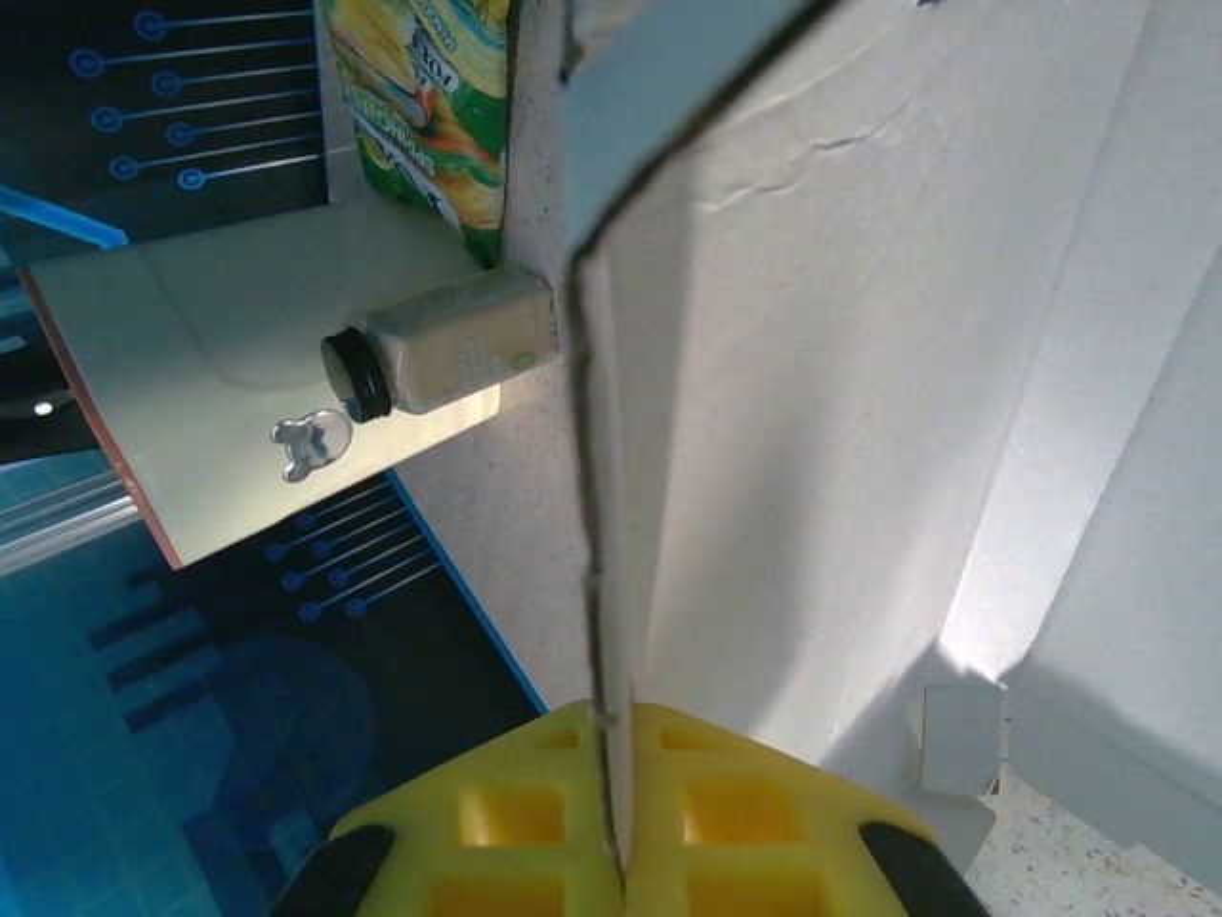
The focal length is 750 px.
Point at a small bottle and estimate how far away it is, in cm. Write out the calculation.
Pixel: (426, 352)
Opposite edges: (331, 385), (553, 308)
Span in the image = sqrt((553 - 331)^2 + (385 - 308)^2) = 235 px
Actual span: about 11.0 cm
Depth = focal length * actual span / span in the image = 750 * 11.0 / 235 = 35.1 cm
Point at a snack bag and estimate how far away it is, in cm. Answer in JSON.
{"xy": [422, 62], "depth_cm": 30.5}
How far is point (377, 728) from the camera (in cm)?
69.0
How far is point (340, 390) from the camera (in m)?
0.34
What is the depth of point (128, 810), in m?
0.61
